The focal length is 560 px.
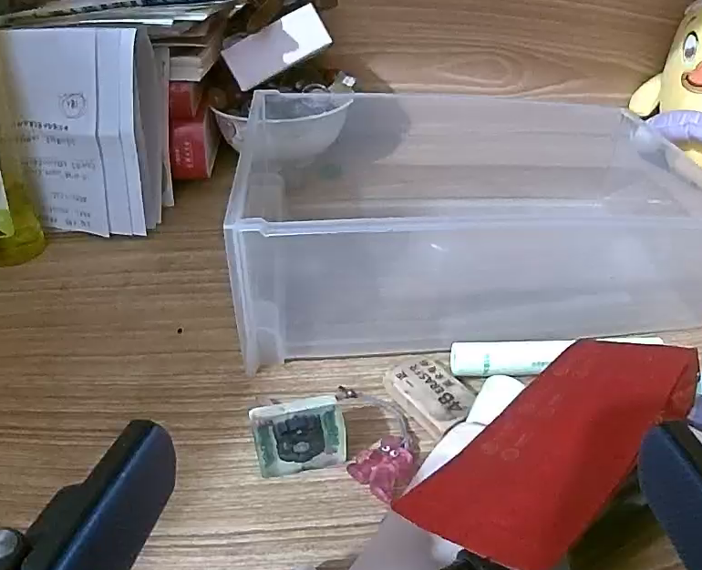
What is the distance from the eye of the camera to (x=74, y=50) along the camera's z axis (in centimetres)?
26.8

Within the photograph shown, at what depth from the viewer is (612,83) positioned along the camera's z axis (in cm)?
47.4

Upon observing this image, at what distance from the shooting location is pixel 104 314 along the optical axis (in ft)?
0.924

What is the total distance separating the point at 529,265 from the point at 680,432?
0.487 ft

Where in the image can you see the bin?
[480, 215]

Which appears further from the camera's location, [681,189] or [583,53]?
[583,53]

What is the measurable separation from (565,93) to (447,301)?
33.9 centimetres

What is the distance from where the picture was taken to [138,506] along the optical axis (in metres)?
0.091

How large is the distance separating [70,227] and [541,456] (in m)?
0.315

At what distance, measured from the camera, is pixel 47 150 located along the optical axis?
308 millimetres

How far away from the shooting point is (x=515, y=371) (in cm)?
24.9

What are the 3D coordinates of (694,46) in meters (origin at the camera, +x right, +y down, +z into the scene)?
(0.287, -0.202, 0.378)

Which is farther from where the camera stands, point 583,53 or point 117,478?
point 583,53

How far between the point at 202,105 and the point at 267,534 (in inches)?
11.33

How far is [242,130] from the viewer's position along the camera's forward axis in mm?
377

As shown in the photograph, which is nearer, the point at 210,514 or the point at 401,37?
the point at 210,514

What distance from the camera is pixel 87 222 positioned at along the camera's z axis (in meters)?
0.333

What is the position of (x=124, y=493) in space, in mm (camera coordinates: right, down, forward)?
(-40, 36, 87)
